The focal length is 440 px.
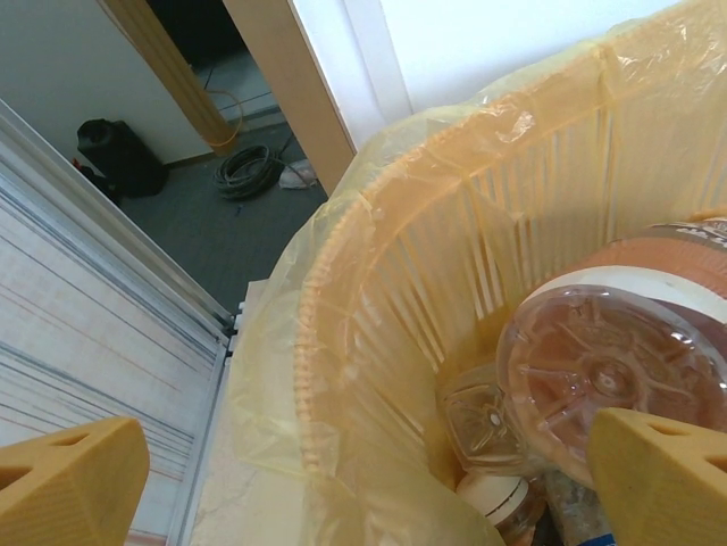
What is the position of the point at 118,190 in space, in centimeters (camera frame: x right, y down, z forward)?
(-125.1, -41.4, 228.9)

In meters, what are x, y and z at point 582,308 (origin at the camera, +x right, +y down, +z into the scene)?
(0.058, 0.010, 0.115)

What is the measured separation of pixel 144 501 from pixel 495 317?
16.65 inches

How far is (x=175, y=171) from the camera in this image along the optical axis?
2.390 metres

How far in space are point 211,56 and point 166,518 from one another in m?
2.835

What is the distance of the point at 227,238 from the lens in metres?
1.893

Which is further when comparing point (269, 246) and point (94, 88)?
point (94, 88)

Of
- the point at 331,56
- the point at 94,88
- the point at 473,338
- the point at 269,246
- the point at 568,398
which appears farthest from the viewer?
the point at 94,88

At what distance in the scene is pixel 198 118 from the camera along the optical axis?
7.008ft

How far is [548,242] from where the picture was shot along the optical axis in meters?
0.186

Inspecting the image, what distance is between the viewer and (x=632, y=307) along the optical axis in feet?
0.342

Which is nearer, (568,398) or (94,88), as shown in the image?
(568,398)

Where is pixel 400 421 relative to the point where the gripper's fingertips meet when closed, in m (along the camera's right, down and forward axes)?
(0.012, 0.012, 0.043)

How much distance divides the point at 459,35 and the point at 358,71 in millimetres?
85

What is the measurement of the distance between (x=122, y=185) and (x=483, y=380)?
2.474 meters

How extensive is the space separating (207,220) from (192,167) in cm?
49.5

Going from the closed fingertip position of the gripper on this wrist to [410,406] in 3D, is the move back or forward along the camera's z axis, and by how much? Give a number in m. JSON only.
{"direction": "forward", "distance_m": 0.056}

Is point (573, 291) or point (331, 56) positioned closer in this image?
point (573, 291)

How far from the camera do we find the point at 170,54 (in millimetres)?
1933

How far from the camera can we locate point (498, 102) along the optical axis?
13.8cm

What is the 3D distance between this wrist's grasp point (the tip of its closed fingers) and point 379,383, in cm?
3.6

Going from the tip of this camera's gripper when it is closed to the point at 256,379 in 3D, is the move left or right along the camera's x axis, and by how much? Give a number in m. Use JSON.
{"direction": "left", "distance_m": 0.025}

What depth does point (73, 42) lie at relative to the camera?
5.925 ft

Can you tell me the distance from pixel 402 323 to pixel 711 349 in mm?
83

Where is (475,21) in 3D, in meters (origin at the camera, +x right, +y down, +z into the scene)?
(0.088, -0.188, 0.332)

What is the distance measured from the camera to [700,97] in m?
0.153

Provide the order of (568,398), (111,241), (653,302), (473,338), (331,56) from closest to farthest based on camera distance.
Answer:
(653,302) → (568,398) → (473,338) → (331,56) → (111,241)
